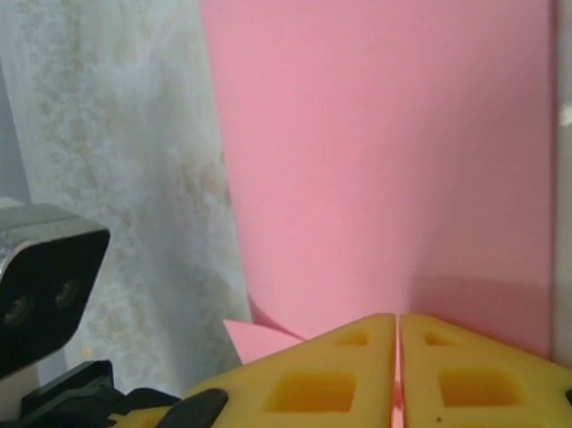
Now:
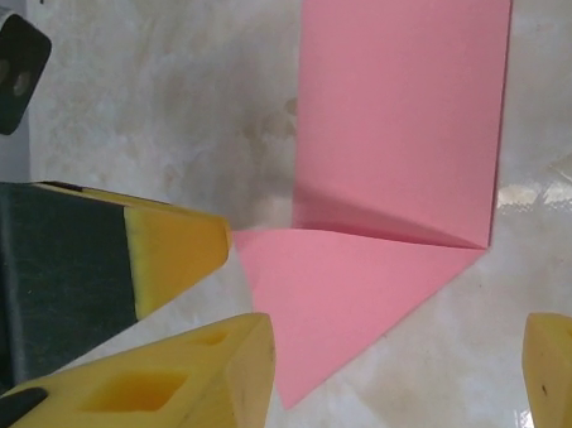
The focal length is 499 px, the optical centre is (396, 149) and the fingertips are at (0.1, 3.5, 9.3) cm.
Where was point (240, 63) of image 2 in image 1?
[165, 90]
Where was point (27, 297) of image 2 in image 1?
out of view
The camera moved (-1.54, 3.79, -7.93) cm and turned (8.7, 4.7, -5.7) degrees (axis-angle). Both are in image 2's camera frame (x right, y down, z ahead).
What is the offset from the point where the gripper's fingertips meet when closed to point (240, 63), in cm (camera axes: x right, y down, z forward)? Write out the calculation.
Match in image 1: (165, 90)
Lens distortion: small
With the camera's turn undone = (165, 90) rotated by (-8.7, -4.7, 5.7) degrees = (119, 140)
Disparity in x = 119 - 240 = -121 px
Pixels from centre = 119 - 396 = -277 px
Depth = (focal length * move right - pixels from centre * move ahead) / disparity = (499 * (-1.54) - (-277) * (-7.93)) / (-121) = (-768.46 - 2196.61) / (-121) = -2965.07 / (-121) = 24.5 cm
Right of the camera = (x - centre x) * depth / focal length = (240 - 396) * 24.5 / 499 = -7.7 cm
Down from the camera = (y - centre y) * depth / focal length = (63 - 149) * 24.5 / 499 = -4.2 cm
From the fingertips = (right, down, depth) - fingertips = (-7.7, -4.2, 24.5) - (0.1, 3.5, 9.3) = (-7.8, -7.7, 15.2) cm
Would closing now pinch that exact spot? no
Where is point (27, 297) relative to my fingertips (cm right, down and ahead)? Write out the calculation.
Match in image 1: out of view, so can't triangulate
Estimated depth: about 13.1 cm
Right of the camera: about -9.9 cm
Down from the camera: about 4.0 cm
From the fingertips = (right, down, depth) - fingertips = (-9.9, 4.0, 13.1) - (0.1, 3.5, 9.3) = (-10.0, 0.5, 3.8) cm
Would closing now pinch that exact spot? no
